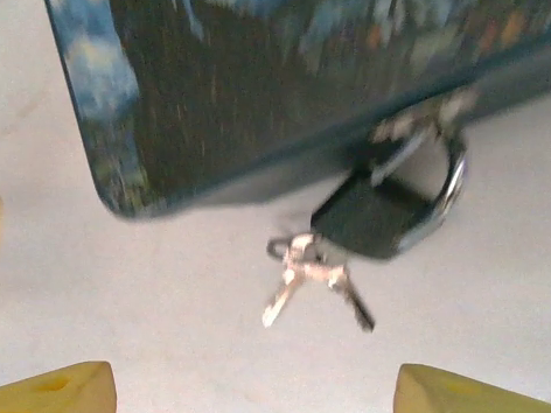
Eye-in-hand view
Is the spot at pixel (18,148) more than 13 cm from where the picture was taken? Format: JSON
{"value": true}

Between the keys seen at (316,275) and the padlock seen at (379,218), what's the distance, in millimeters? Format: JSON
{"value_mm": 43}

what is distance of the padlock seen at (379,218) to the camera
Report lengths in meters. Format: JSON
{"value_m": 0.148}

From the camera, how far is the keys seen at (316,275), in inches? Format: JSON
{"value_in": 7.1}

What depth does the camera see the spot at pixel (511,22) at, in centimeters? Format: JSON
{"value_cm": 8.2}

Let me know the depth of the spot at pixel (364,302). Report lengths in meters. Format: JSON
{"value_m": 0.172}

